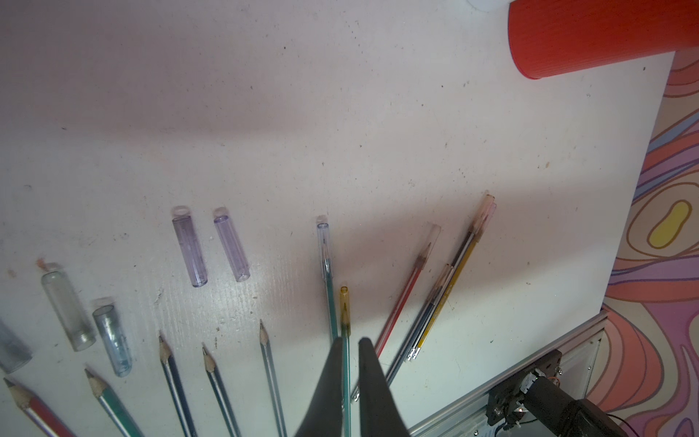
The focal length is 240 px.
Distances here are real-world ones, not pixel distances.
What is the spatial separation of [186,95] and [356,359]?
0.261 meters

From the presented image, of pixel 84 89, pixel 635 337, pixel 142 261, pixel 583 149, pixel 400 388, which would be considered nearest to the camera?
pixel 84 89

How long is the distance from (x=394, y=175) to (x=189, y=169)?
16.0 cm

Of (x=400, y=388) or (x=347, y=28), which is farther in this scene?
(x=400, y=388)

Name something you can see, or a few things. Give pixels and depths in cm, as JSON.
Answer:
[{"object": "yellow cover", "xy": [344, 308], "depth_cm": 23.1}]

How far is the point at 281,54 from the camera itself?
0.165 metres

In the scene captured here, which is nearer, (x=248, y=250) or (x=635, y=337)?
(x=248, y=250)

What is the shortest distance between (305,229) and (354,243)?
0.048 meters

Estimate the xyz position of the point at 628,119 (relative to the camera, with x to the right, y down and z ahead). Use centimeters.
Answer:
(44.9, -14.4, 39.3)

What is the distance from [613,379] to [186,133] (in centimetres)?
92.8

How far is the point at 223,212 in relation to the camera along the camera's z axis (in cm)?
17.2

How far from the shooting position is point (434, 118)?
23.1 cm

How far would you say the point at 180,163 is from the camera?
0.155 metres

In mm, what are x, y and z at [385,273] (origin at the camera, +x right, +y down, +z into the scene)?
(35, 56, 249)

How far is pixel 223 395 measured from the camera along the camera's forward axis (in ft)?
0.662

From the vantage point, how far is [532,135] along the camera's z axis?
29.8cm

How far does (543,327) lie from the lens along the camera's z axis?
17.14 inches

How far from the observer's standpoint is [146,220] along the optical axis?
154 millimetres
